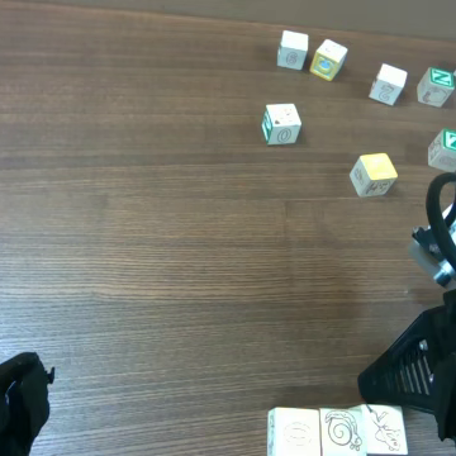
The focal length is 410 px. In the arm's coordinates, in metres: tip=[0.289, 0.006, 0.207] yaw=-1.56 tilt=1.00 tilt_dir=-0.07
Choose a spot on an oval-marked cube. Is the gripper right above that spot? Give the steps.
Oval-marked cube: pixel (450, 150)
Spot straight below the gripper: (204, 439)
Offset right in the picture ≈ 0.237 m
Offset up in the picture ≈ 0.269 m
Picture right, in the arm's axes = (cos(yaw), sin(yaw)) = (cos(-1.56), sin(-1.56)) = (0.011, -1.000)
Picture up, in the arm's axes = (-sin(yaw), cos(yaw)) = (1.000, 0.011)
Move = offset right × picture right + offset up × picture up = 0.237 × (0.011, -1.000) + 0.269 × (1.000, 0.011) = (0.272, -0.234) m
Target = tip + move = (0.289, 0.006) + (0.272, -0.234) = (0.561, -0.228) m
Distance to move = √(0.272² + (-0.234)²) = 0.359 m
Lined up (within 0.02 m)? 0.359 ≥ 0.02, so no
